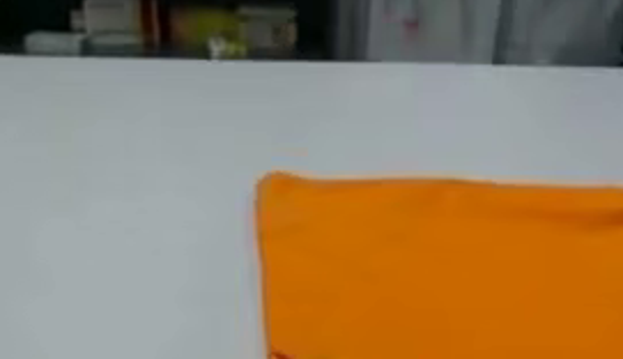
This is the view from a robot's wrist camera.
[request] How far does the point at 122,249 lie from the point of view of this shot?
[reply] Approx. 43.6 centimeters.
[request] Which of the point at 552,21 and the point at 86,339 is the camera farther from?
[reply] The point at 552,21.
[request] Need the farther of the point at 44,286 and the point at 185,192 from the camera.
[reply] The point at 185,192.
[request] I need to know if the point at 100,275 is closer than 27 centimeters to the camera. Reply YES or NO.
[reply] NO.
